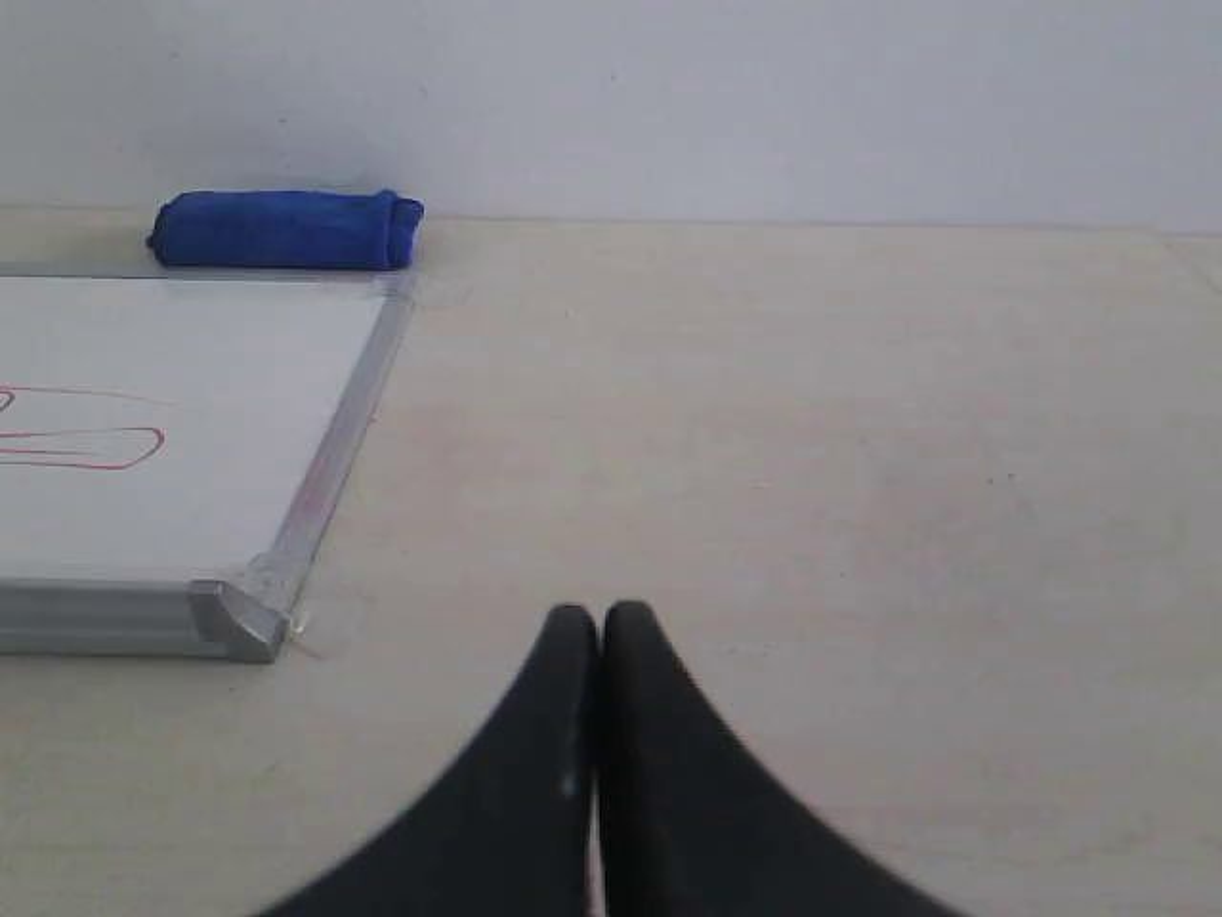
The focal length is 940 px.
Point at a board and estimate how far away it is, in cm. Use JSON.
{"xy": [174, 440], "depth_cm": 44.1}
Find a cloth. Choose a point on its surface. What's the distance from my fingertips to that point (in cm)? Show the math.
Where the fingertips would meet: at (604, 669), depth: about 12.0 cm
Cloth: at (289, 228), depth: about 57.8 cm
Ahead = object depth - fingertip depth = 57.8 - 12.0 = 45.8 cm
Right of the fingertips: about -19.4 cm
Down from the fingertips: about -14.9 cm
Total distance = sqrt(ahead^2 + right^2 + down^2) = sqrt(45.8^2 + (-19.4)^2 + (-14.9)^2) = 51.9 cm
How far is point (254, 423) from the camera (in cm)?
45.4
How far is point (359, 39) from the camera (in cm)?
59.5
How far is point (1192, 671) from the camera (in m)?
0.340
